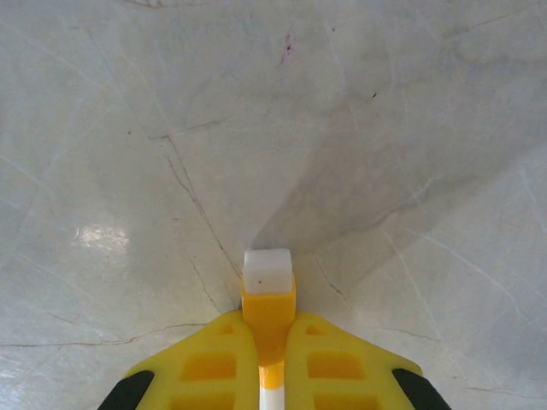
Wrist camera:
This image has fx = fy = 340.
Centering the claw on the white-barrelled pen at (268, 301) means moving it 1 mm to the left and 16 mm up.
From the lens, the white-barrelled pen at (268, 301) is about 81 mm away.
